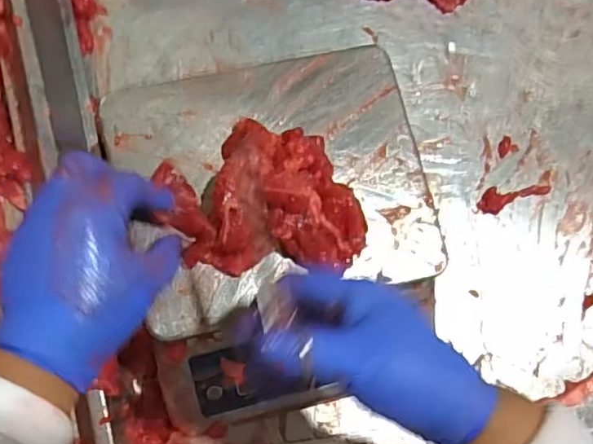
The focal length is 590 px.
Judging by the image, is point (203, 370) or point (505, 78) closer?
point (203, 370)

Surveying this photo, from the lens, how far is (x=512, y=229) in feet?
1.942

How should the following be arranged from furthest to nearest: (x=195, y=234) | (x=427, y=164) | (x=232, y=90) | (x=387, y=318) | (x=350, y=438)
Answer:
(x=427, y=164) > (x=350, y=438) > (x=232, y=90) > (x=195, y=234) > (x=387, y=318)

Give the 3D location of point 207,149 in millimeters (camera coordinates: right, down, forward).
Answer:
(-66, -50, 436)

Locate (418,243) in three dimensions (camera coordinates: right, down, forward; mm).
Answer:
(90, 18, 441)

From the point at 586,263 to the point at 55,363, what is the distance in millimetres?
503

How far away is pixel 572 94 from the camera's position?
0.641 metres

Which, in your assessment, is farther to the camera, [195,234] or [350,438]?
[350,438]

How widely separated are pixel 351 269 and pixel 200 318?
0.376 feet

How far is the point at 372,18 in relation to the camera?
2.079 feet

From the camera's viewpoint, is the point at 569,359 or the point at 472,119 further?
the point at 472,119

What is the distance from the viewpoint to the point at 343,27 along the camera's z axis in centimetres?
62.7

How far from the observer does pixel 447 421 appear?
0.991 feet

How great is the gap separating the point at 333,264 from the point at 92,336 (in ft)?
0.574

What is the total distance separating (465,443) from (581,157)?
1.350 ft

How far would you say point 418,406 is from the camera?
300mm

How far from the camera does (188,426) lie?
1.489ft

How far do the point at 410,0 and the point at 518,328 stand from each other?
34.8 centimetres

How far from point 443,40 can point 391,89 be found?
0.203m

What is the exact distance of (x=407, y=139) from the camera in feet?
1.529

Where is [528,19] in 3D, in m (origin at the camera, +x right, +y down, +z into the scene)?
(0.240, -0.204, 0.661)

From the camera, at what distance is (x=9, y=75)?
53.8cm

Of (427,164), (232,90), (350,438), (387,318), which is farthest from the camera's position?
(427,164)
